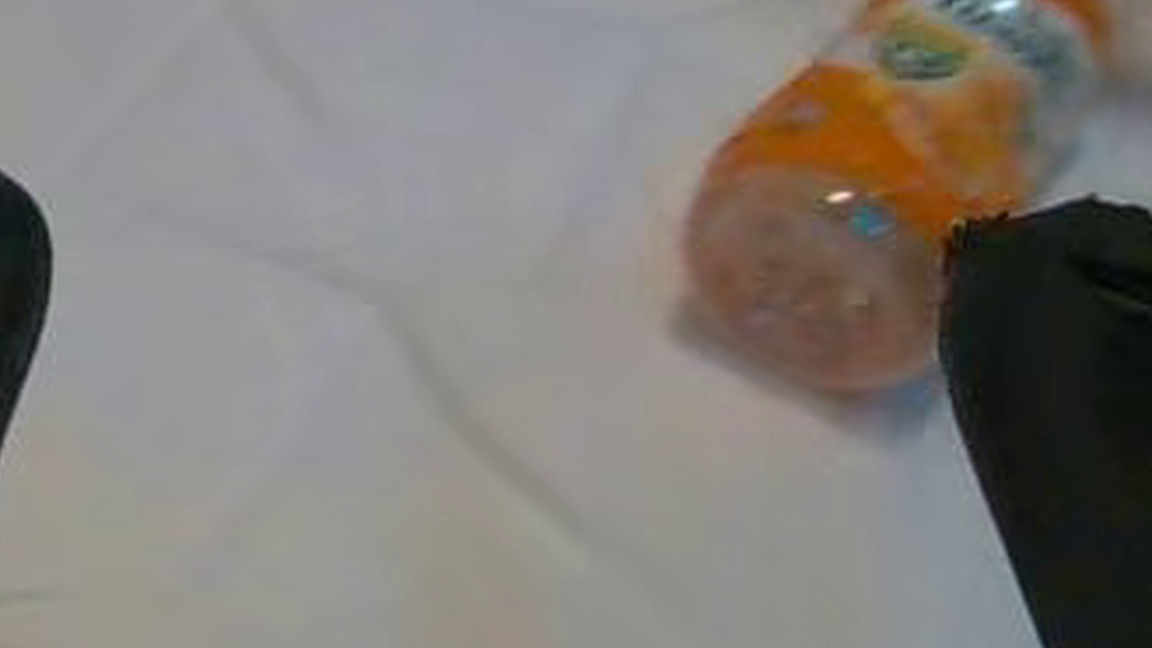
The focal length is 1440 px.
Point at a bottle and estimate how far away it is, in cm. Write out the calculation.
Location: (936, 117)
Edges: (852, 22), (1059, 159)
Apparent size = √((1059 - 852)² + (159 - 22)²) = 248 px
Actual size ≈ 5.0 cm
Depth = focal length × actual size / apparent size = 1440 × 5.0 / 248 = 29.0 cm
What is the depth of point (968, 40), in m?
0.28
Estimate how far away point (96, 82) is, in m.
0.40
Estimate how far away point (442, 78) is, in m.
0.38
